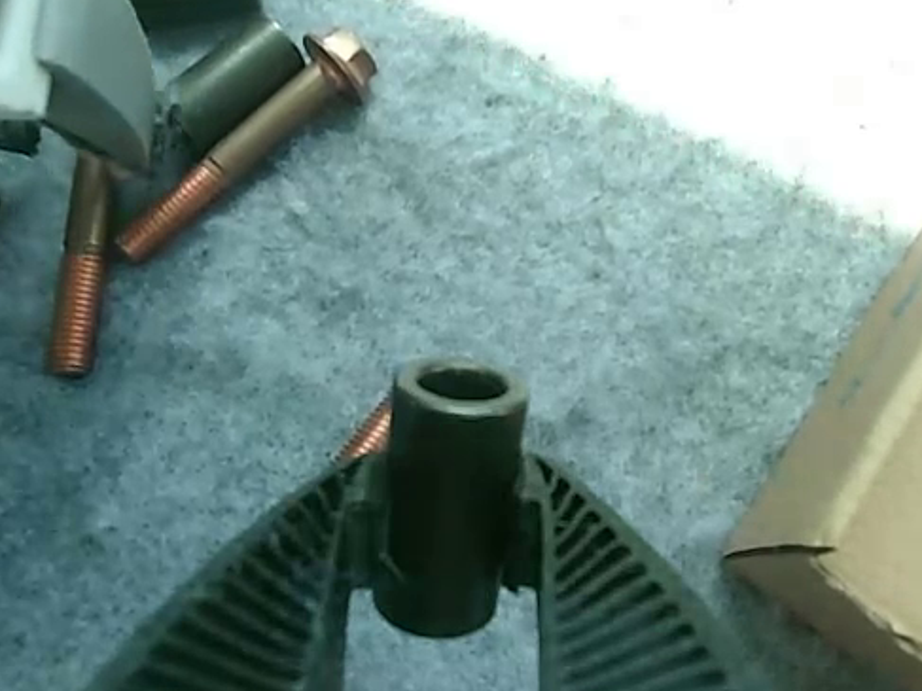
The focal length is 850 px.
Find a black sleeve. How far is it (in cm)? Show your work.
Pixel: (455, 478)
Edge pixels: (435, 636), (462, 361)
Span in the image = sqrt((462 - 435)^2 + (636 - 361)^2) = 276 px
True span ≈ 3.9 cm
Distance = focal length * true span / span in the image = 850 * 3.9 / 276 = 12.0 cm
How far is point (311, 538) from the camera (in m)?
0.107
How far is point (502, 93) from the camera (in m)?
0.220
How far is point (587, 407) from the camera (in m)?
0.194
